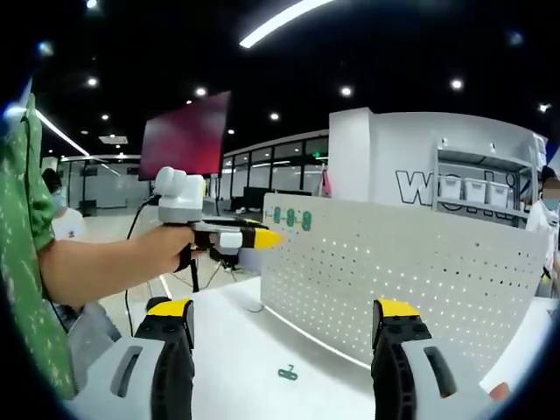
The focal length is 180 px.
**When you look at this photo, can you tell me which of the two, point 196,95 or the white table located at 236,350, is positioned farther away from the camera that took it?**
Point 196,95.

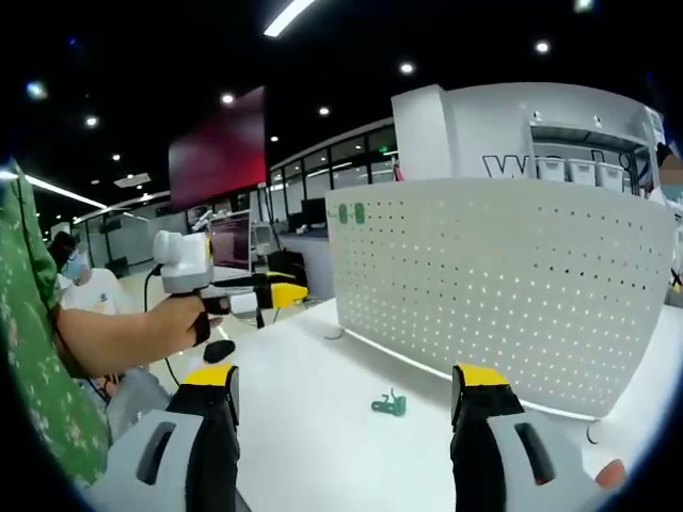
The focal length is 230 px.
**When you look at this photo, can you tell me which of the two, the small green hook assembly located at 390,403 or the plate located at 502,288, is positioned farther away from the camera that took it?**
The small green hook assembly.

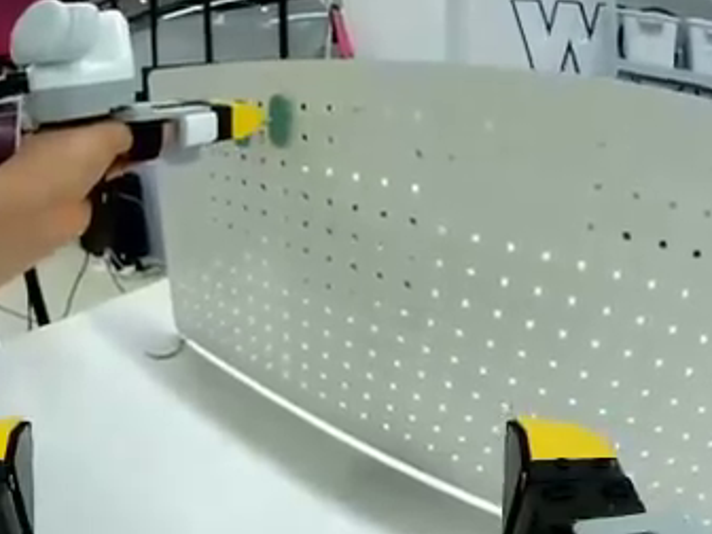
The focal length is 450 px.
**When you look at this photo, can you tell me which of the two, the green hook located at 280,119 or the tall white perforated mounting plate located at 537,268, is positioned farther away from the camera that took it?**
The green hook.

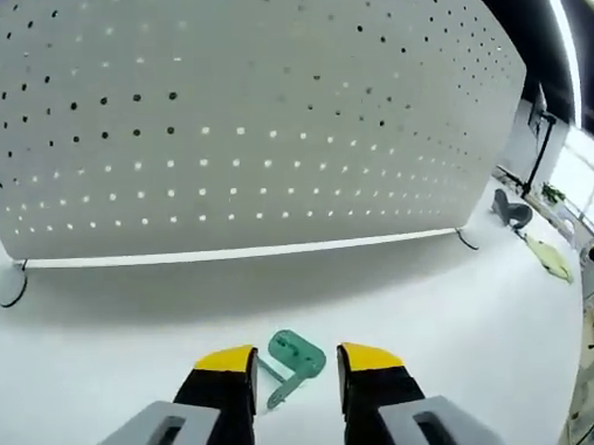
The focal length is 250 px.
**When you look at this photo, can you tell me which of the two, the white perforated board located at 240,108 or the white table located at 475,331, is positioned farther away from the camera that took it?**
The white table.

